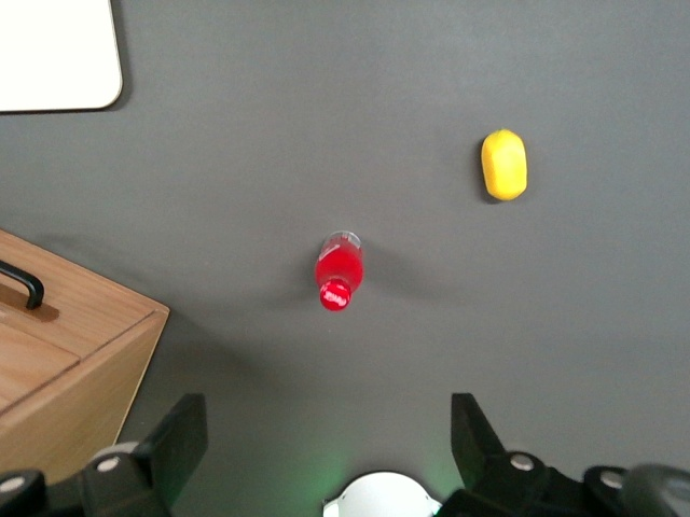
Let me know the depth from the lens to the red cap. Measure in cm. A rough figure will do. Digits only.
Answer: 37
